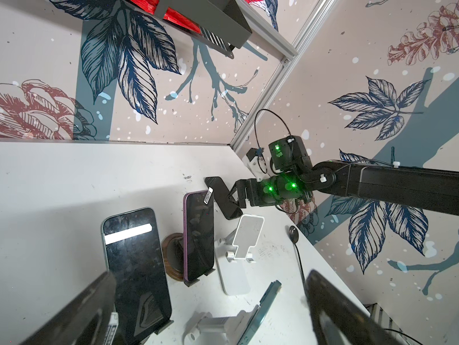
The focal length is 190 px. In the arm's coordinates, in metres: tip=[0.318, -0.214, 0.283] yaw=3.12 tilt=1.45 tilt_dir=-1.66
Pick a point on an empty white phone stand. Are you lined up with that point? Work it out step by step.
Empty white phone stand: at (244, 239)
Spot straight below the gripper: below the picture
Offset right in the picture ≈ 0.188 m
Offset up in the picture ≈ 0.212 m
Picture right, in the arm's axes = (cos(yaw), sin(yaw)) = (cos(3.12), sin(3.12)) = (-1.000, 0.022)
Picture up, in the arm's axes = (-sin(yaw), cos(yaw)) = (-0.022, -1.000)
Move = offset right × picture right + offset up × picture up = 0.188 × (-1.000, 0.022) + 0.212 × (-0.022, -1.000) = (-0.193, -0.208) m
Target = tip + move = (0.318, -0.214) + (-0.193, -0.208) = (0.125, -0.422) m
Distance to move = √((-0.193)² + (-0.208)²) = 0.284 m
Lined up (within 0.02 m)? 0.284 ≥ 0.02, so no
